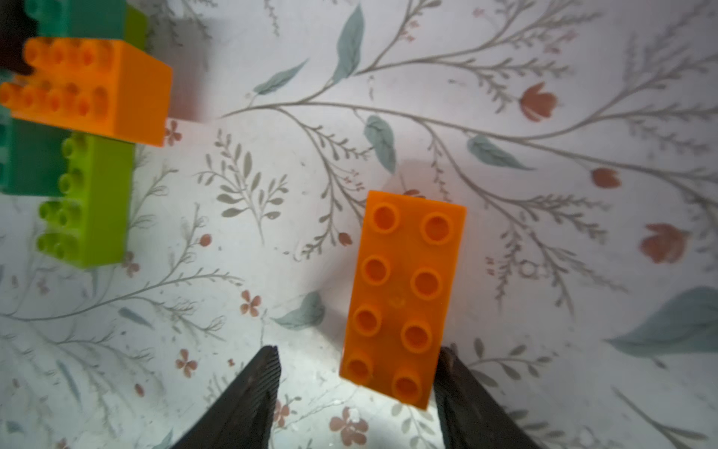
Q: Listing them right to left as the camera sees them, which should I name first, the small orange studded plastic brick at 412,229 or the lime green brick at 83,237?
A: The small orange studded plastic brick.
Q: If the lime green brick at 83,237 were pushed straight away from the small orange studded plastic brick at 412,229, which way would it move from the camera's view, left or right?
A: Left.
